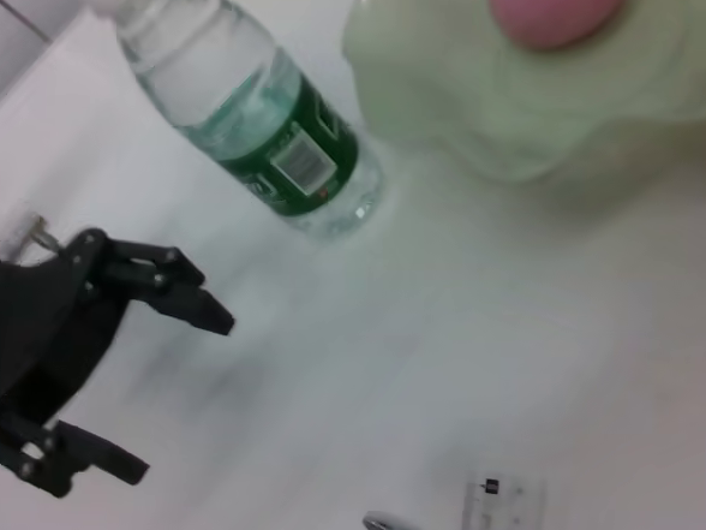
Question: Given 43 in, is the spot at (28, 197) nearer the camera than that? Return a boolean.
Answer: True

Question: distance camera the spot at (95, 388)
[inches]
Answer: 16.7 in

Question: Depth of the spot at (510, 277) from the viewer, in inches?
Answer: 12.5 in

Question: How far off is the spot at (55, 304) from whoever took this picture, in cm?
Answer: 27.3 cm

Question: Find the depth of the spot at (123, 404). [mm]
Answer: 405 mm

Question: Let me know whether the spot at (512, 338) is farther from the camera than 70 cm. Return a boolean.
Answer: False

